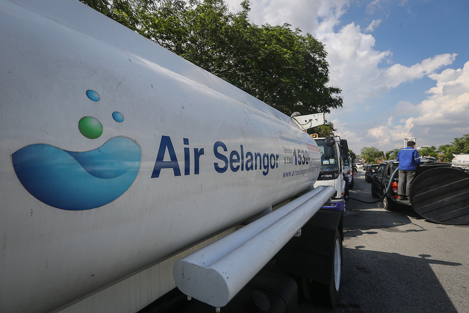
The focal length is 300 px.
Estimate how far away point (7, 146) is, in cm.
177.4
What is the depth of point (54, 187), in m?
1.866
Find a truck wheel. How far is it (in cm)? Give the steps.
Location: (334, 285)
Endpoints: (318, 301), (341, 239)
Span in pixels = √((341 − 318)² + (301 − 239)²) = 66 px
True span ≈ 90.5 cm
Distance = focal length × true span / span in pixels = 300 × 90.5 / 66 = 411.4 cm
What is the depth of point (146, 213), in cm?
220.8
